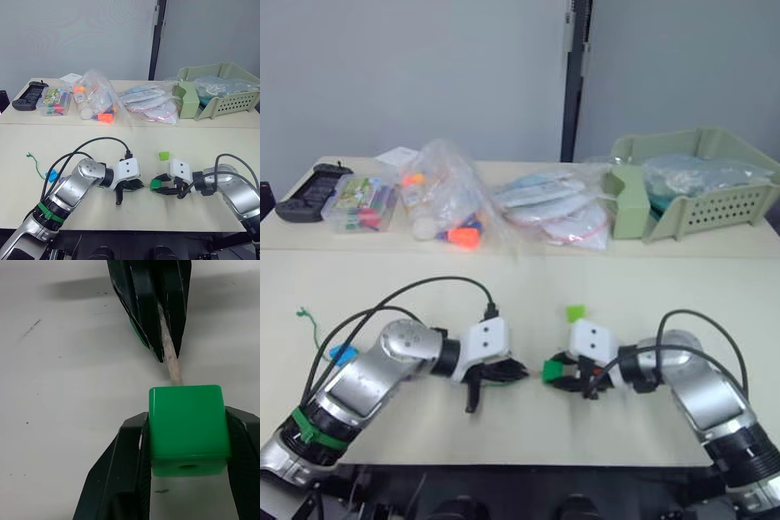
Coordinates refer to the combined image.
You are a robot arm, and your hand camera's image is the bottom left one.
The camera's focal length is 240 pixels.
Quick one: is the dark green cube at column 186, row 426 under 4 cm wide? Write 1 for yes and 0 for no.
1

